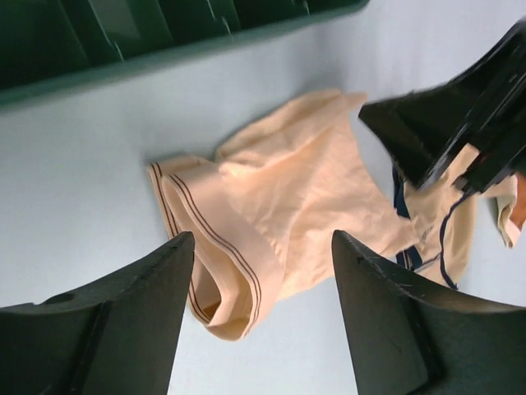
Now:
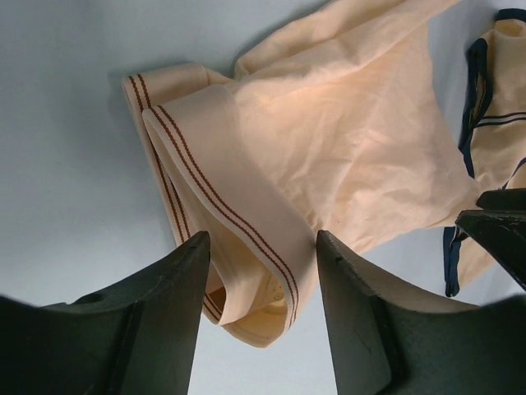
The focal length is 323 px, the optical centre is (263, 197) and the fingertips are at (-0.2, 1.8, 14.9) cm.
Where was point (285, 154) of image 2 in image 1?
[255, 205]
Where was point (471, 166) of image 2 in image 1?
[406, 211]
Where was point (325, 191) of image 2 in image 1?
[283, 228]
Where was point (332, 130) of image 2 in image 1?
[286, 189]
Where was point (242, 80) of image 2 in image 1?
[220, 161]
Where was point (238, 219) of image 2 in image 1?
[229, 245]
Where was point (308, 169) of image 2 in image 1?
[271, 214]
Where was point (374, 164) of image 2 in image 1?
[320, 211]
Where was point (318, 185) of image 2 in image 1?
[278, 224]
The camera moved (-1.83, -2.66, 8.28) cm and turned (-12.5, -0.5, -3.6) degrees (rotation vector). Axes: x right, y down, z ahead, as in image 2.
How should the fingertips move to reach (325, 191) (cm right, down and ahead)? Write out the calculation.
Match in image 1: (283, 228)
Lens distortion: small
Corrected for the turn = (283, 228) rotated by (12.5, 0.5, 3.6) degrees = (286, 159)
Shift in x = 286 - 325 = -39 px
Pixels from centre = 286 - 263 = 23 px
Depth = (focal length × move right - pixels from centre × move ahead) / shift = (323 × (-1.83) - 23 × 8.28) / (-39) = (-591.09 - 190.44) / (-39) = -781.53 / (-39) = 20.0 cm
Right of the camera = (x - centre x) × depth / focal length = (325 - 263) × 20.0 / 323 = 3.8 cm
Down from the camera = (y - centre y) × depth / focal length = (191 - 197) × 20.0 / 323 = -0.4 cm
From the fingertips = (right, down, depth) - fingertips = (3.8, -0.4, 20.0) - (-0.2, 1.8, 14.9) = (4.0, -2.2, 5.1) cm
Would the fingertips close on that exact spot? no
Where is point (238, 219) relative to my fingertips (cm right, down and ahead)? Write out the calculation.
Match in image 1: (229, 245)
Lens distortion: small
Corrected for the turn = (229, 245) rotated by (12.5, 0.5, 3.6) degrees = (231, 172)
Shift in y = 172 - 219 = -47 px
Pixels from centre = 172 - 197 = -25 px
Depth = (focal length × move down - pixels from centre × move ahead) / shift = (323 × (-2.66) - (-25) × 8.28) / (-47) = (-859.18 - (-207)) / (-47) = -652.18 / (-47) = 13.9 cm
Right of the camera = (x - centre x) × depth / focal length = (238 - 263) × 13.9 / 323 = -1.1 cm
Down from the camera = (y - centre y) × depth / focal length = (219 - 197) × 13.9 / 323 = 0.9 cm
From the fingertips = (right, down, depth) - fingertips = (-1.1, 0.9, 13.9) - (-0.2, 1.8, 14.9) = (-0.9, -0.9, -1.0) cm
Would the fingertips close on that exact spot? maybe
